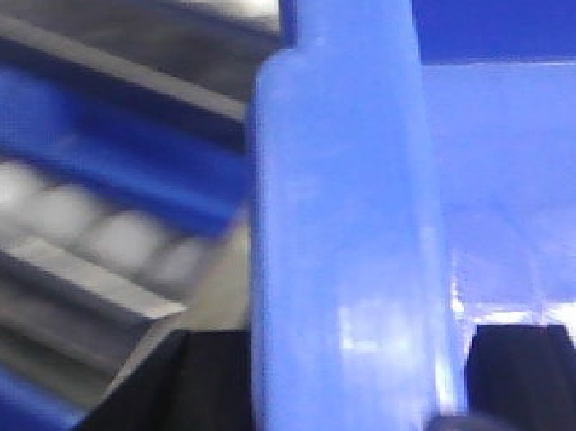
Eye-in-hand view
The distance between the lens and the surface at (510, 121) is 12.3in.
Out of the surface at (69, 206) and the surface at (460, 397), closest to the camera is the surface at (460, 397).
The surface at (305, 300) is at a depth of 4.1in.
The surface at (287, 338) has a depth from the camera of 4.0in.
